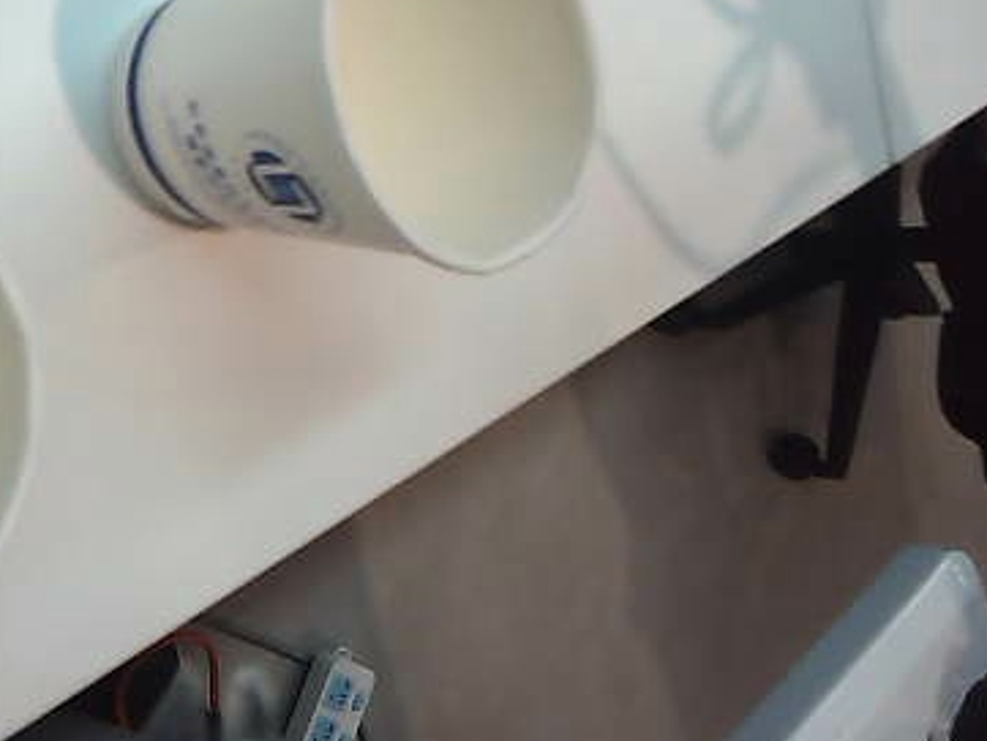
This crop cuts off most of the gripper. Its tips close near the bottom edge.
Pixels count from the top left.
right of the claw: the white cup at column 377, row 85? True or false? true
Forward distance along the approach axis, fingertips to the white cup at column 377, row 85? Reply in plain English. The axial distance from the jaws to the white cup at column 377, row 85 is 188 mm.
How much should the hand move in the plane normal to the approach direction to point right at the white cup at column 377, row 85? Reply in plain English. The in-plane displacement from the gripper axis to the white cup at column 377, row 85 amounts to 17 mm to the right and 22 mm down.
